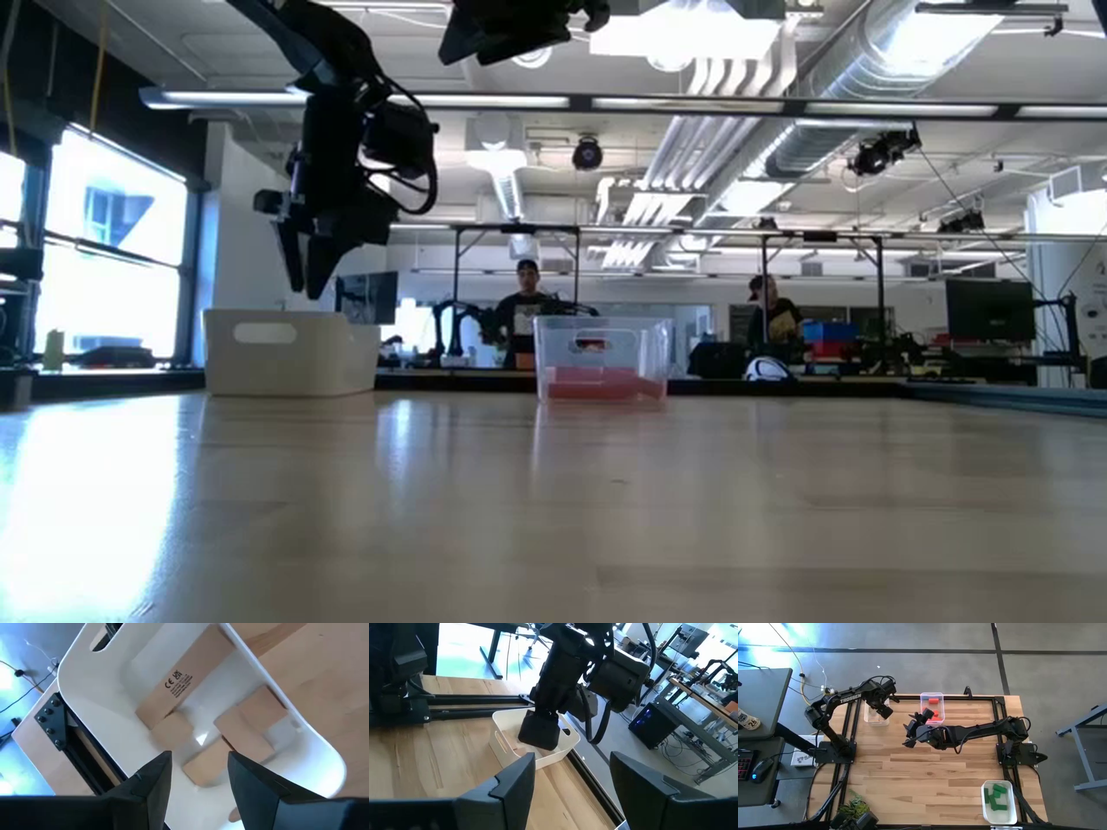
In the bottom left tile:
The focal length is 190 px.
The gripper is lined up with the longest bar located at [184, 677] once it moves 0.012 m to the left and 0.039 m up.
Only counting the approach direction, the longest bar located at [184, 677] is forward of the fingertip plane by 0.098 m.
